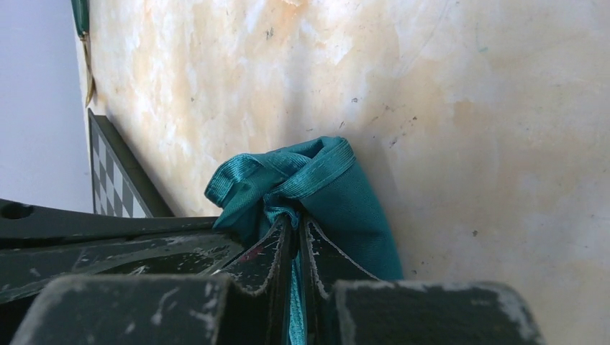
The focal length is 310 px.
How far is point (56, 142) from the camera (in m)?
0.579
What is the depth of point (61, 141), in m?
0.584
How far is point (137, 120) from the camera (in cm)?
33.9
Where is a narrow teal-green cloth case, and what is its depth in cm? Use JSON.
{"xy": [308, 174], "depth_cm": 11.5}
